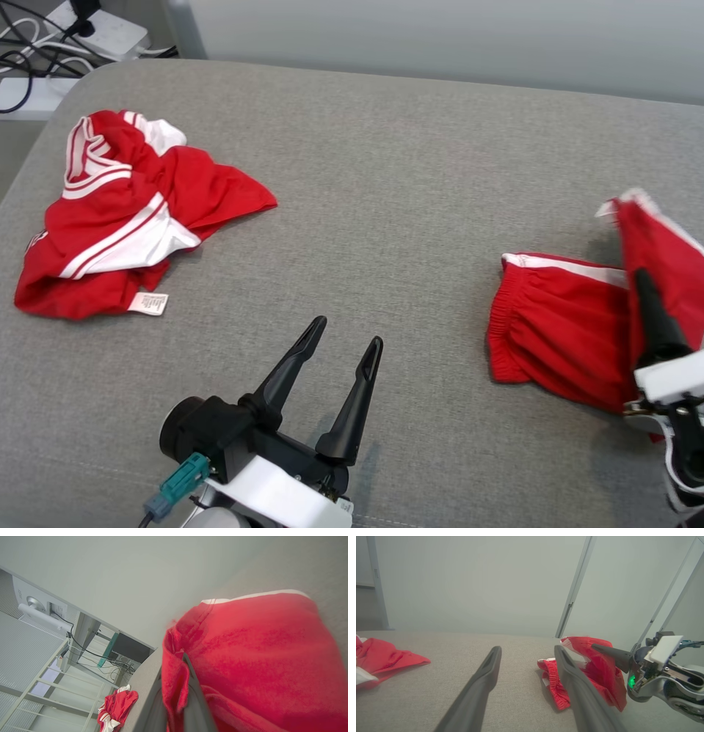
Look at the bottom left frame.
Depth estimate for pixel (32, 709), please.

Depth: 1.725 metres.

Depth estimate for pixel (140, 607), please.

Depth: 0.753 metres.

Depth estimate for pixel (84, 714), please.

Depth: 2.055 metres.

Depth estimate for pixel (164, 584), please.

Depth: 0.654 metres.

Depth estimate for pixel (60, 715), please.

Depth: 1.876 metres.

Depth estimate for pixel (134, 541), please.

Depth: 0.550 metres.

